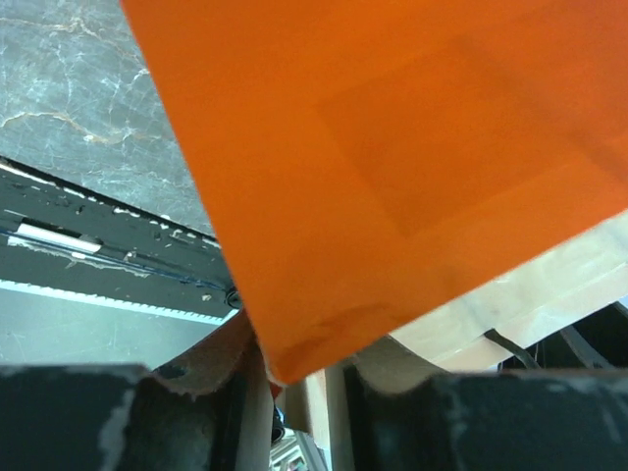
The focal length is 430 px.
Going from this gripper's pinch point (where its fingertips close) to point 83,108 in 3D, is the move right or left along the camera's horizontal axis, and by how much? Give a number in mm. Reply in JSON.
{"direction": "left", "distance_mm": 154}

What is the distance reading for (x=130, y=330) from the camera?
0.51 meters

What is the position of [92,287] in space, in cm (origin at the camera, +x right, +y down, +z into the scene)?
(-22.3, 5.2, 42.0)

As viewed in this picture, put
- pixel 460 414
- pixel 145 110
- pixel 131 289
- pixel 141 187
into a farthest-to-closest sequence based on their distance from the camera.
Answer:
pixel 131 289, pixel 141 187, pixel 145 110, pixel 460 414

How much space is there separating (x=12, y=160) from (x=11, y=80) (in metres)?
0.06

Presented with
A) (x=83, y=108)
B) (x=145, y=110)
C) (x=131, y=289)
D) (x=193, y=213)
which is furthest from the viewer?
(x=131, y=289)

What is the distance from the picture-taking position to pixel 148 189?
0.36 m

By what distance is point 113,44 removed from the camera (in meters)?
0.27

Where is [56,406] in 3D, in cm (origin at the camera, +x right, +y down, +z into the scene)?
(-1.9, 1.3, 3.1)

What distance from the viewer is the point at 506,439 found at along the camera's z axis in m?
0.03

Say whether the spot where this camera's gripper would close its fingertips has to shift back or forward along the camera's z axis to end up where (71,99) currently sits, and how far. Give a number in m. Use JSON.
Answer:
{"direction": "forward", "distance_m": 0.131}

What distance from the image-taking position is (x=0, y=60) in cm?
24.6

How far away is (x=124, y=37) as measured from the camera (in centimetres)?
26.7

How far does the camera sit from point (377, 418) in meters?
0.05

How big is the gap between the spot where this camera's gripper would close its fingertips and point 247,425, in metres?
0.08

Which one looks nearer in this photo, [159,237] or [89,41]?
[89,41]

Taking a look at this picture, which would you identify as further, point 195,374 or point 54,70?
point 54,70

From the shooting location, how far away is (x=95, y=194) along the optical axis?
1.134 feet

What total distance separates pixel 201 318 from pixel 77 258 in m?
0.20

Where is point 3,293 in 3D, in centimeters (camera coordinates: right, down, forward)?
(-28.2, 5.3, 37.6)

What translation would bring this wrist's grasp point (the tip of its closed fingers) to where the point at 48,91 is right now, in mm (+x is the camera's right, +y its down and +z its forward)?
(-167, -113, 121)

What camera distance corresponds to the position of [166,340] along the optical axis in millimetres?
556

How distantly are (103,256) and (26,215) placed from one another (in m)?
0.08

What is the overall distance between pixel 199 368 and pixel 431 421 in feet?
0.17

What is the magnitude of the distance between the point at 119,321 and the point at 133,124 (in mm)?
263

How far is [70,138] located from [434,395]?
1.098 ft

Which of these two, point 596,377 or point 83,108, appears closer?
point 596,377
